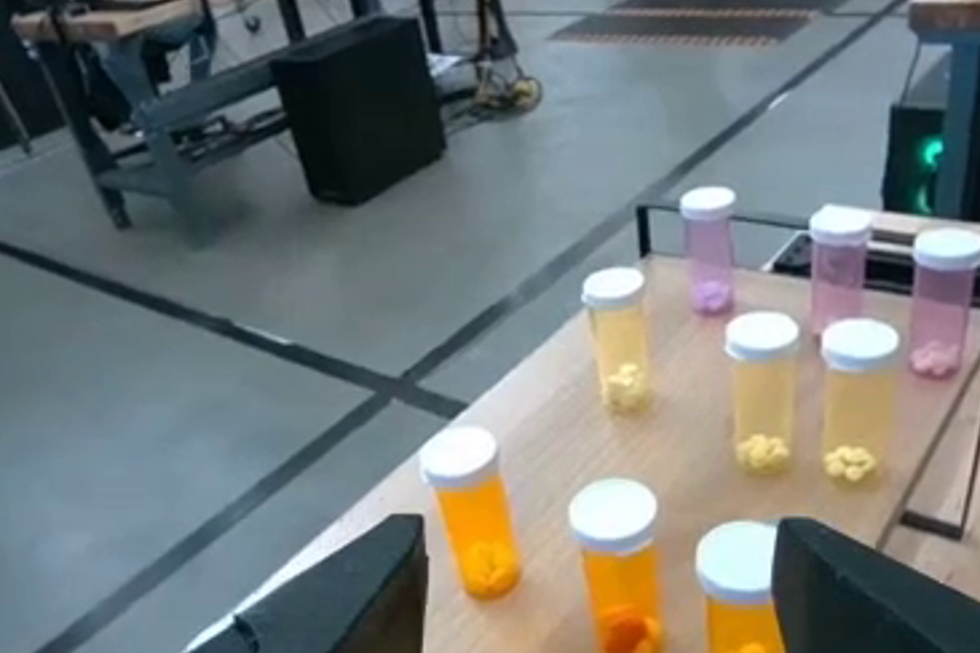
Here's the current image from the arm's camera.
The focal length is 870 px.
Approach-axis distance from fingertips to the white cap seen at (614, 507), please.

Around 13.4 cm

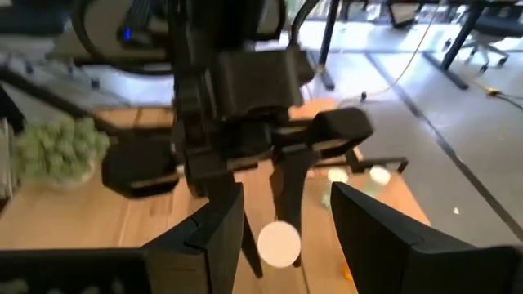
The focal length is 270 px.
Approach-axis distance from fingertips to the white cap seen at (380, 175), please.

Around 22.2 cm

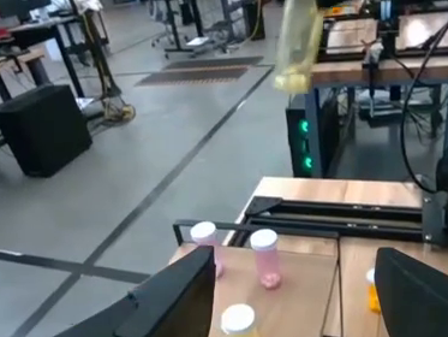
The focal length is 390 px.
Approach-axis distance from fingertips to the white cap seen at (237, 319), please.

Around 15.6 cm

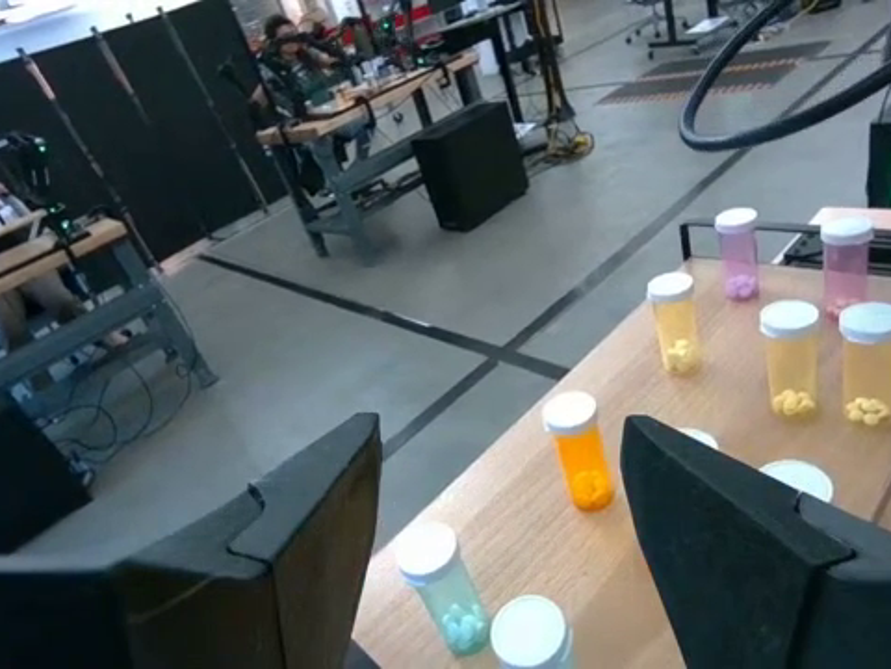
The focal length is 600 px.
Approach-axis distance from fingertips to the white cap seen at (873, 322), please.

Around 16.5 cm

